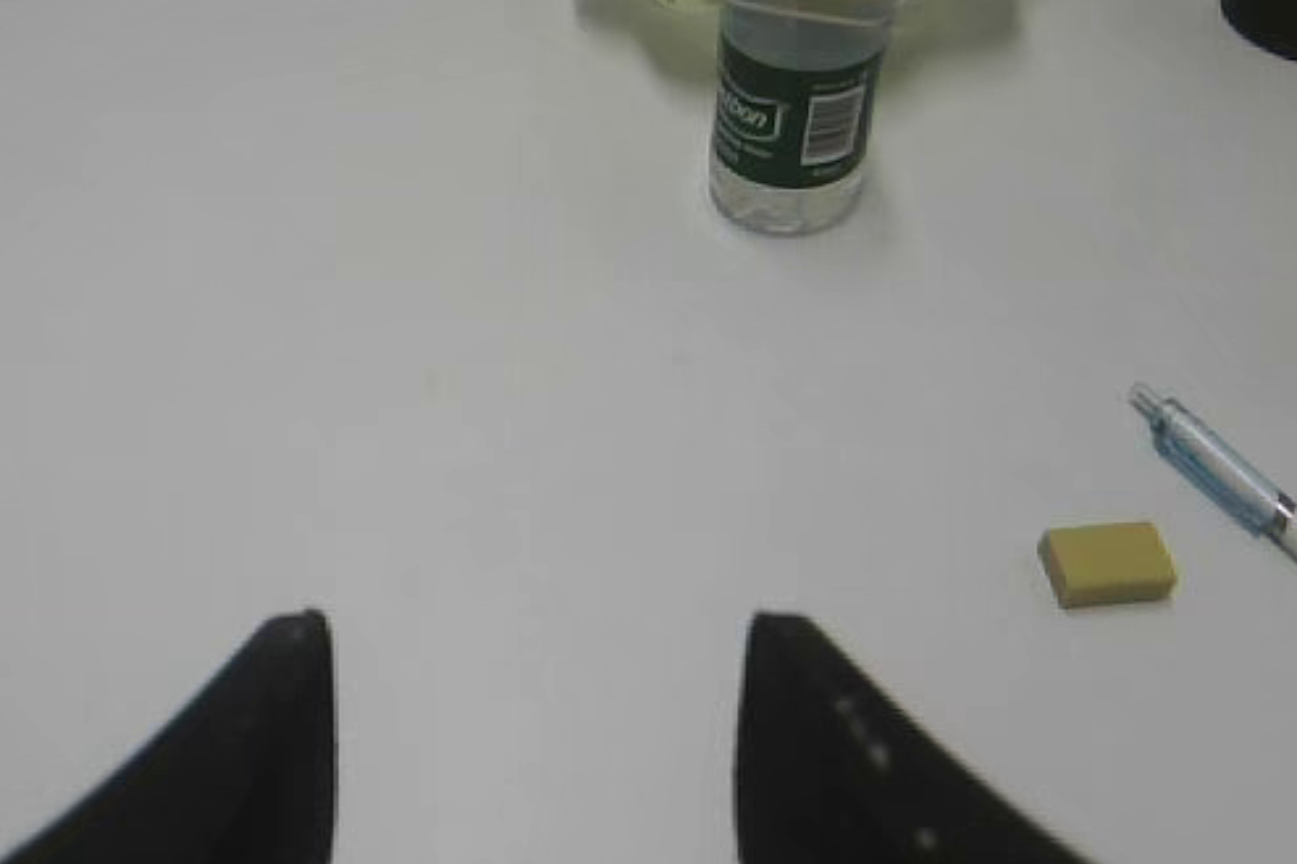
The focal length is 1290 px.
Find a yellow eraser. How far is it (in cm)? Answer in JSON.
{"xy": [1096, 563], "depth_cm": 38.2}
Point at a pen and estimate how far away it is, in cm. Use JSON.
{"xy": [1182, 439], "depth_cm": 41.4}
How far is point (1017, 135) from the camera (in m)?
0.525
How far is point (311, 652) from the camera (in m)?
0.108
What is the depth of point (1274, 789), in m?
0.347
